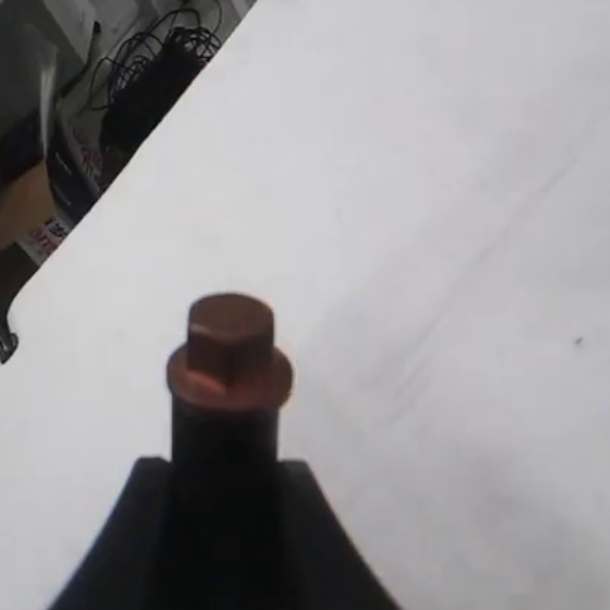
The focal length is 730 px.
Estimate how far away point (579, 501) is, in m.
0.290
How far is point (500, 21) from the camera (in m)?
0.484
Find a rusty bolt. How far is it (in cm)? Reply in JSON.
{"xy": [230, 367], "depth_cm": 9.1}
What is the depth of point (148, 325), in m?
0.522
